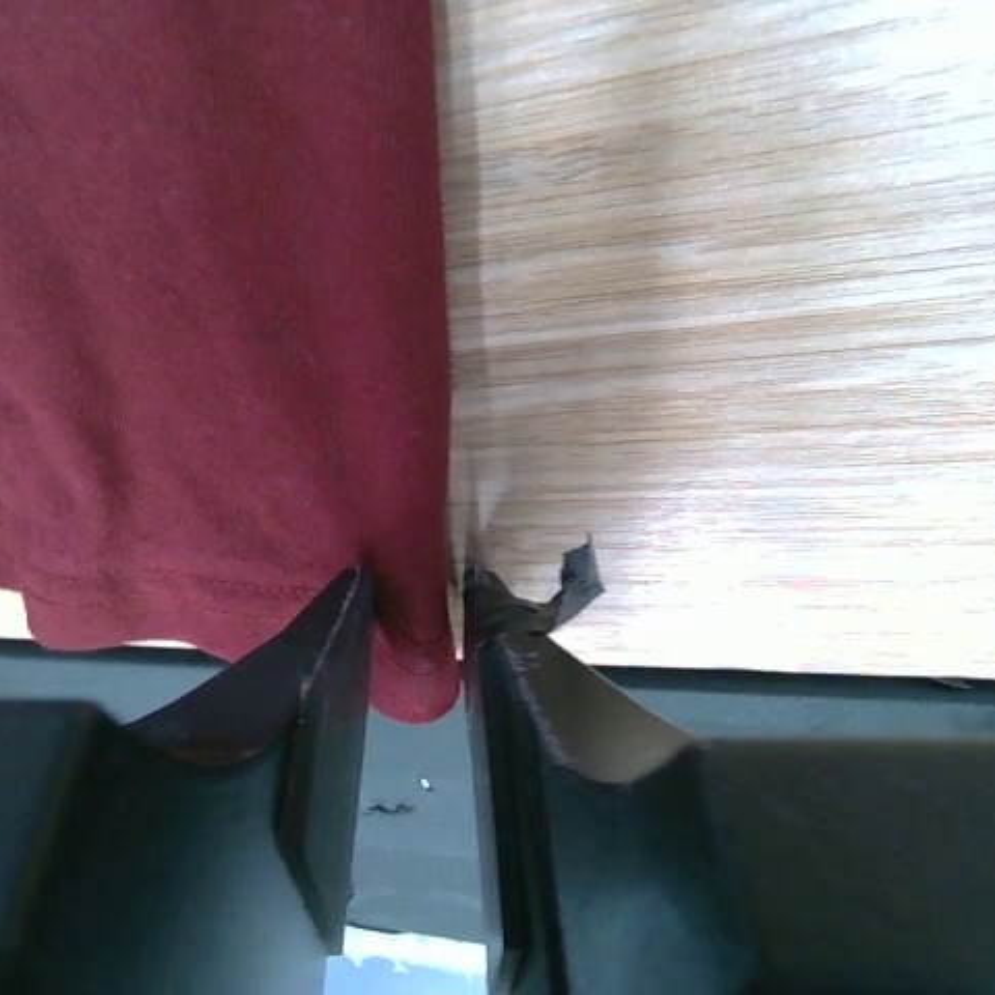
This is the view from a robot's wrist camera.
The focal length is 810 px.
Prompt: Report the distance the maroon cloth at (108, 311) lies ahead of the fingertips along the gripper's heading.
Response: 2.9 centimetres.

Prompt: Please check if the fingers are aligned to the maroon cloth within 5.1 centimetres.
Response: No.

